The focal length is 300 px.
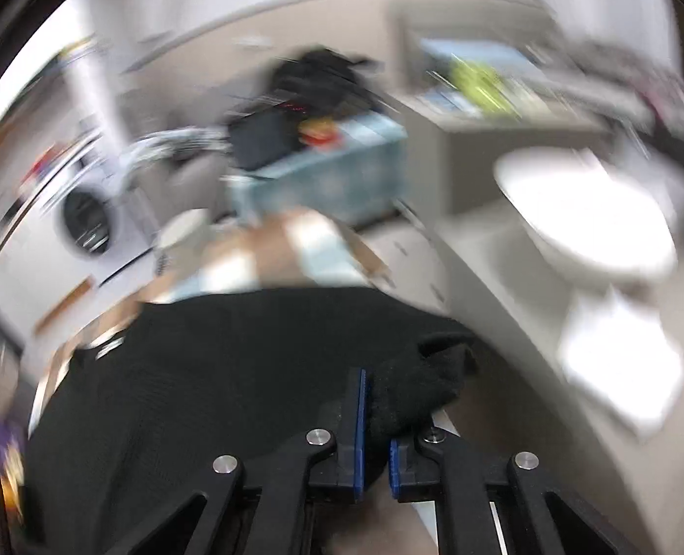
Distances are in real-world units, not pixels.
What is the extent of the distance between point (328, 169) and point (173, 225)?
0.978 m

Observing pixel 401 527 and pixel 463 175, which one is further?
pixel 463 175

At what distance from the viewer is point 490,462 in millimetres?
59

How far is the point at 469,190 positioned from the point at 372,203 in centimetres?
53.7

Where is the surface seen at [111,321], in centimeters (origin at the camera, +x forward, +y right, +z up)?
(40.5, -40.5, -6.4)

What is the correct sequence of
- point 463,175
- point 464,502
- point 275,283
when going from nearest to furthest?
point 464,502
point 275,283
point 463,175

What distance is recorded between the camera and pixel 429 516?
138 millimetres

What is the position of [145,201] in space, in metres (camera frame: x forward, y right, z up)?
(1.506, -1.196, 0.484)

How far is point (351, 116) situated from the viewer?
3.804 ft

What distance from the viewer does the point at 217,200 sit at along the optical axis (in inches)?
65.53

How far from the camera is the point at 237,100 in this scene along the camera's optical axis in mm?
2039

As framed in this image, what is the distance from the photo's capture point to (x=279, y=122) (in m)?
0.902

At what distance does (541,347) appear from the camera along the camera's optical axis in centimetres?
15.0

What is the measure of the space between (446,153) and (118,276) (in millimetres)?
2273

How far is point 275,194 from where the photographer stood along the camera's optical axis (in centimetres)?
96.6

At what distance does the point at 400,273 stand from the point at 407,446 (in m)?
0.902

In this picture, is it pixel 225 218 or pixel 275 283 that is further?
pixel 225 218

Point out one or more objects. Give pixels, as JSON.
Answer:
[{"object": "white basin", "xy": [588, 212]}]
